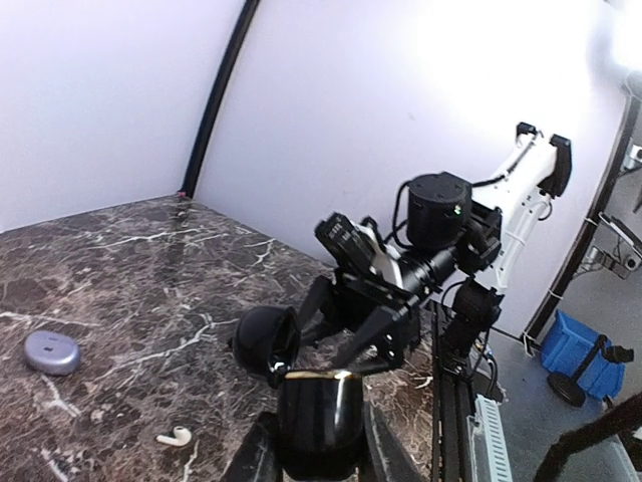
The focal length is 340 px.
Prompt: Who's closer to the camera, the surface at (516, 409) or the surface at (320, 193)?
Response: the surface at (516, 409)

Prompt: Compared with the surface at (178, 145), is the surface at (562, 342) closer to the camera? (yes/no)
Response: yes

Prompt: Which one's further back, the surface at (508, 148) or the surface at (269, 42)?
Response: the surface at (269, 42)

